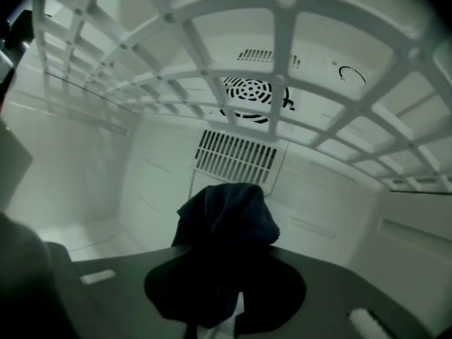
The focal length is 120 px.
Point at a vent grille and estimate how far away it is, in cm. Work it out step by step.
Pixel: (239, 157)
Edges: (197, 149), (270, 170)
Apparent span = √((270 - 197)² + (170 - 149)²) = 76 px
True span ≈ 8.8 cm
Distance = focal length · true span / apparent span = 120 · 8.8 / 76 = 13.9 cm
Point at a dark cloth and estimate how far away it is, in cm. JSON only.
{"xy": [226, 218], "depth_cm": 8.5}
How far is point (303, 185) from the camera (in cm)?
10.9
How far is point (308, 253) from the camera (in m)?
0.103
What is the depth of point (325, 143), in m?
0.097
